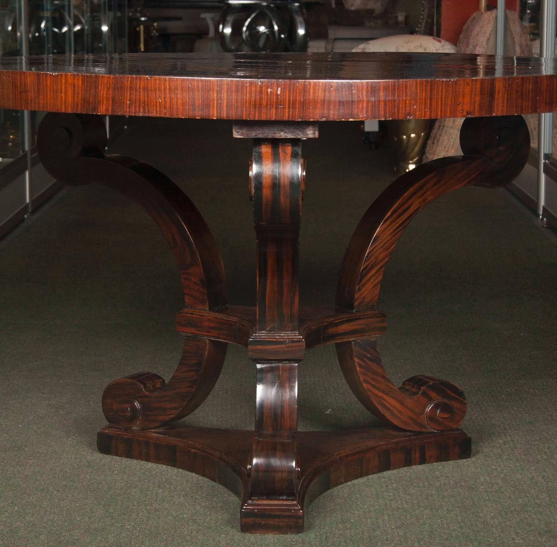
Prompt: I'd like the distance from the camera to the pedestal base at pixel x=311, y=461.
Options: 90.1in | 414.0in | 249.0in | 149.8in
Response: 90.1in

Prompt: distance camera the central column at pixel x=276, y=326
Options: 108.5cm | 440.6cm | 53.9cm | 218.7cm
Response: 218.7cm

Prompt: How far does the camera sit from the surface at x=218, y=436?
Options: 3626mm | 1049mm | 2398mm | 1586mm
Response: 2398mm

